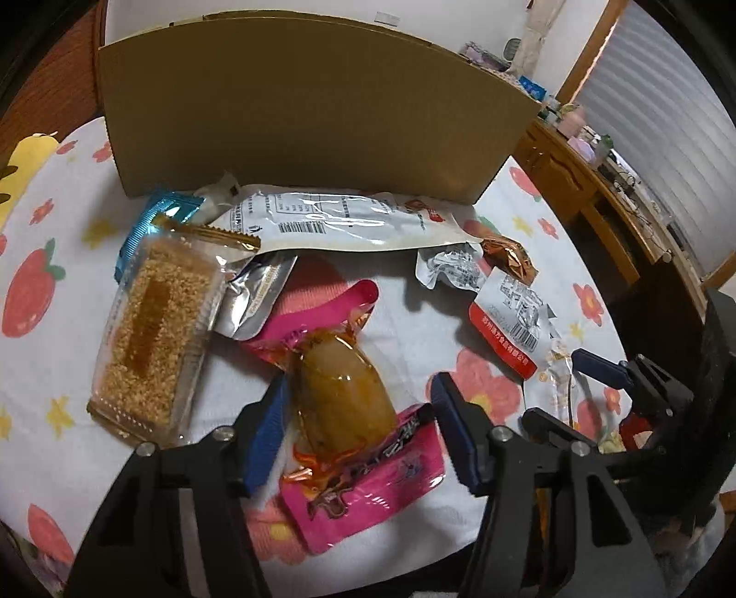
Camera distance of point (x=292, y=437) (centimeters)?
About 10.6 cm.
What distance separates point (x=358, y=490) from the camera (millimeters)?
About 103 mm.
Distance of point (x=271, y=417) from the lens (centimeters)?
About 8.3 cm.
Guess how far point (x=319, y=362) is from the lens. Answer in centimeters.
About 9.8 cm.
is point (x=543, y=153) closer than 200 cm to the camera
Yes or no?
Yes.
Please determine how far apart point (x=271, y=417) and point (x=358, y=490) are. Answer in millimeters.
About 55 mm.
